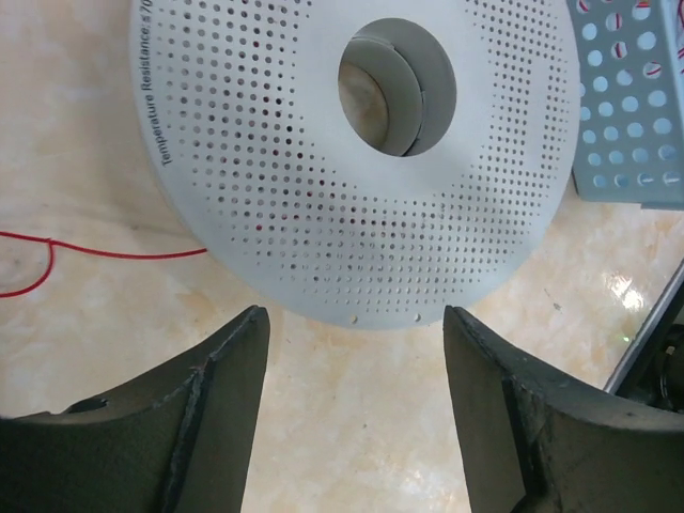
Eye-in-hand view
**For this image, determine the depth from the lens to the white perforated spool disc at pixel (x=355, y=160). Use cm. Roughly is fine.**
18

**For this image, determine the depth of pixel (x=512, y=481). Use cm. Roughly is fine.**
8

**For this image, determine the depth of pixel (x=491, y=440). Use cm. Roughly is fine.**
10

